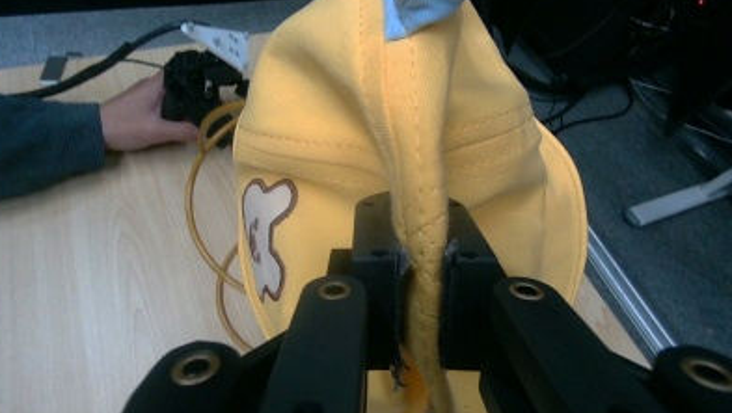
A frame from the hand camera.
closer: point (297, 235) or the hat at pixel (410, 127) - the hat at pixel (410, 127)
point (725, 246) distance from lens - 53.1 inches
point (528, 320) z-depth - 2.5 inches
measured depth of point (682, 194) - 54.8 inches
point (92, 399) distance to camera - 13.5 inches
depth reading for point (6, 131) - 15.2 inches
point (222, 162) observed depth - 19.1 inches
